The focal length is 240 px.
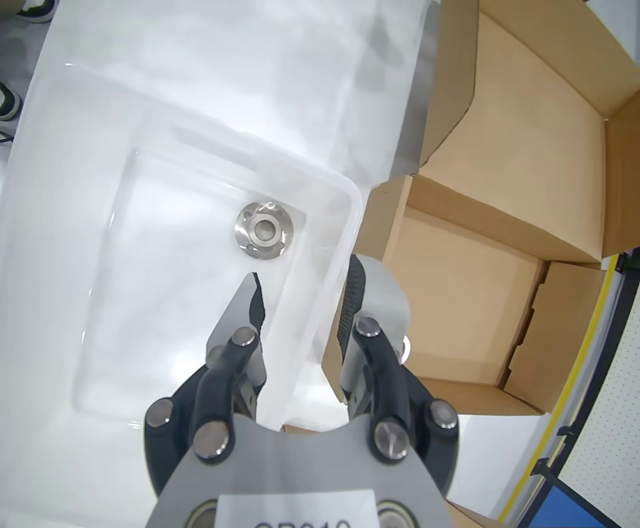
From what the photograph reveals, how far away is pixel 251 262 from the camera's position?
0.247 meters

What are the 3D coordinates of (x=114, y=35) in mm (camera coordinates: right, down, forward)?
(-176, -205, 188)

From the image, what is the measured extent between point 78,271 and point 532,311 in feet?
1.867

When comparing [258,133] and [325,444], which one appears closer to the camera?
[325,444]

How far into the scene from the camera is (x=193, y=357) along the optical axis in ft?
0.819

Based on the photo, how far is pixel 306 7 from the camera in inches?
8.63

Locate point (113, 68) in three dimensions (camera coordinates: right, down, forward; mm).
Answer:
(-176, -174, 193)

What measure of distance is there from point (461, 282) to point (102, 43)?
18.10 inches

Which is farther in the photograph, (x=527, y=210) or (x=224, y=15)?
(x=527, y=210)

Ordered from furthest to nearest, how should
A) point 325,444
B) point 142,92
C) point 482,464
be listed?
point 482,464 > point 142,92 > point 325,444

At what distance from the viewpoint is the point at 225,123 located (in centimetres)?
22.1

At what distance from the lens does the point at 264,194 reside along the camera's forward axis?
0.239m

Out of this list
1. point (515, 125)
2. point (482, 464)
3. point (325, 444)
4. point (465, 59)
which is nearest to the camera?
point (325, 444)

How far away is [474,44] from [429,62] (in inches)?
5.04

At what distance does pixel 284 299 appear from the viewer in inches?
10.26

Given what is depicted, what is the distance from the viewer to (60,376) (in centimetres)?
22.2

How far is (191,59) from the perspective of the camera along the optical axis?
0.206m

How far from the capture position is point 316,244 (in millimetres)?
258

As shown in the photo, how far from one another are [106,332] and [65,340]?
0.130 ft

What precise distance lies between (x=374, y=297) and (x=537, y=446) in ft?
7.627

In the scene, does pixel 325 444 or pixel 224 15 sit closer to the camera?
pixel 325 444

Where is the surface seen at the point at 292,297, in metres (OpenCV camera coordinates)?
(-0.021, 0.039, 0.262)

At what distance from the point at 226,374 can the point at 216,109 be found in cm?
23.9
